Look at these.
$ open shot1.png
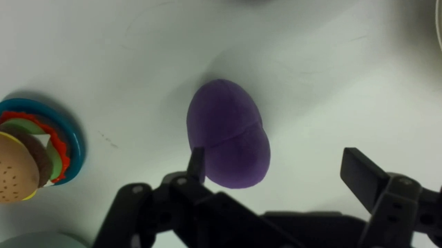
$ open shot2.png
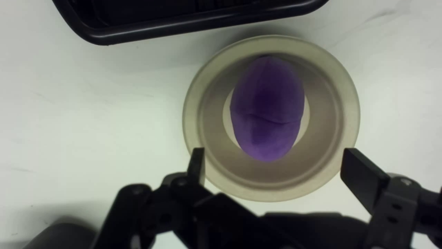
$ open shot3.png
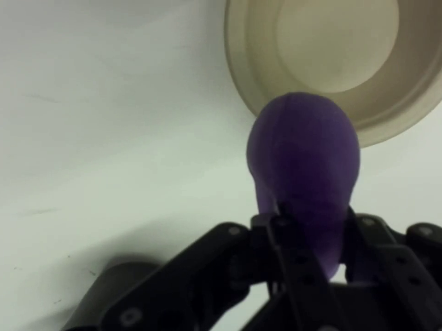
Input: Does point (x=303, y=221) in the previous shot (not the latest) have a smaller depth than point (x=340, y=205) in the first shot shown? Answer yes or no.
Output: Yes.
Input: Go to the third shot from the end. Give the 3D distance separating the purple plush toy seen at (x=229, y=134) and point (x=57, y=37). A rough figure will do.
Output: 18 centimeters.
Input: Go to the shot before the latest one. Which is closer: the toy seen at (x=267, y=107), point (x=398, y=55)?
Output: The toy seen at (x=267, y=107).
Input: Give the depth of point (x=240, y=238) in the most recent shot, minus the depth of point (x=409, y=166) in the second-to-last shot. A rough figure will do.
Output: -15 centimeters.
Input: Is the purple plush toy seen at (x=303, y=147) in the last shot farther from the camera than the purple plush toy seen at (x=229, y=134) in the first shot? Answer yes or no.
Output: No.
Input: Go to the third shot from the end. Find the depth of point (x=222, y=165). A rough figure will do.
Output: 18 centimeters.
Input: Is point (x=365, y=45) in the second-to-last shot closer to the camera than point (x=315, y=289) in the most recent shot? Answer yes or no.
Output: No.
